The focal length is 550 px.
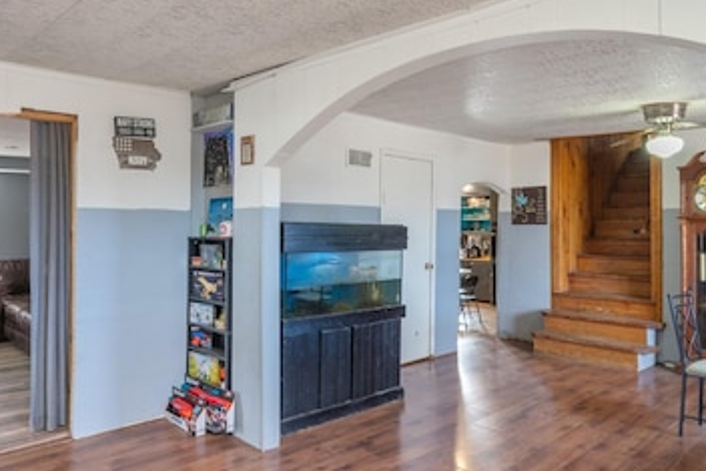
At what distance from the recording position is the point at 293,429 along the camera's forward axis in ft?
12.8

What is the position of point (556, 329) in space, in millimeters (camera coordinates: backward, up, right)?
(-6810, -1059, 2243)

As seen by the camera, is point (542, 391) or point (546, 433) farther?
point (542, 391)

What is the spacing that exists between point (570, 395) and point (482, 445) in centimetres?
158

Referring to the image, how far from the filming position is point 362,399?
14.5ft

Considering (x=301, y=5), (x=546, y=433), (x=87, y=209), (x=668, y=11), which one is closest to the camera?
(x=668, y=11)

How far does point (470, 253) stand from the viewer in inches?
455

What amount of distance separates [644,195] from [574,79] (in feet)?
16.0

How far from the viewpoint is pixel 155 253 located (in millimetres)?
3889

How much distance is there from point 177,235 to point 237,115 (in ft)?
3.42

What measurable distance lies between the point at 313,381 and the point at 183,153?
198 centimetres

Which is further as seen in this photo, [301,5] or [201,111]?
[201,111]

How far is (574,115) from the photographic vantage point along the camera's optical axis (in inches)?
208

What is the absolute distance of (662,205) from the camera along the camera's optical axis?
255 inches

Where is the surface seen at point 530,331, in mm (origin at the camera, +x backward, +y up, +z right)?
(-7245, -1161, 2088)

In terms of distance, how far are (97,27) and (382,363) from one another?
3307mm

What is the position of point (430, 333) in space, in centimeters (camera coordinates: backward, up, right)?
(-622, -105, 77)

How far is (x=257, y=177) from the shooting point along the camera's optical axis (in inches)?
139

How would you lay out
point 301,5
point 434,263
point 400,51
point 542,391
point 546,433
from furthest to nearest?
point 434,263, point 542,391, point 546,433, point 400,51, point 301,5

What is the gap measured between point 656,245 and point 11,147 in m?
7.44

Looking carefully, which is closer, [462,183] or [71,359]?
[71,359]

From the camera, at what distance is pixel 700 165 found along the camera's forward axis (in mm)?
6162

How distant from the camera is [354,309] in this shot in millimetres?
4394
